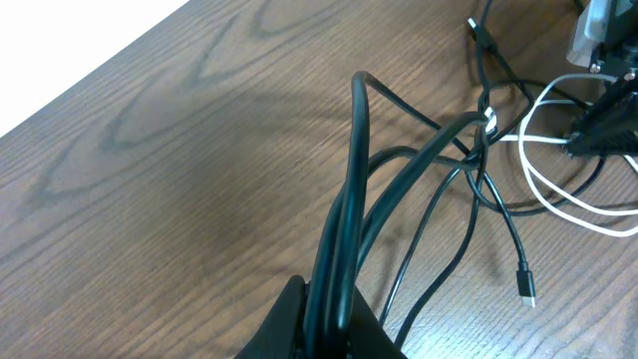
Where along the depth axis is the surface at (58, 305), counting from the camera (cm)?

29.0 centimeters

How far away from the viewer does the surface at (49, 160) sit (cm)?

34.0 centimeters

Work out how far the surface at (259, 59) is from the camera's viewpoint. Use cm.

36.0 centimeters

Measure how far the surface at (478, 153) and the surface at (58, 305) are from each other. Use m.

0.407 meters

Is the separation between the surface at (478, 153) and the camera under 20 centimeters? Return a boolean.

false

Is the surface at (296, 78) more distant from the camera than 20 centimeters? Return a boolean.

true

